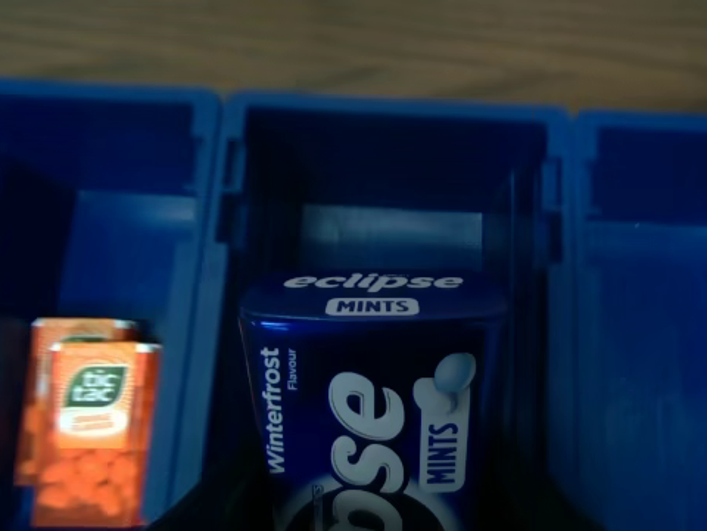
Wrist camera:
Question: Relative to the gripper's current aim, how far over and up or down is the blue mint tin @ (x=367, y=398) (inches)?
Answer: Slide 0.1 in left and 1.1 in up.

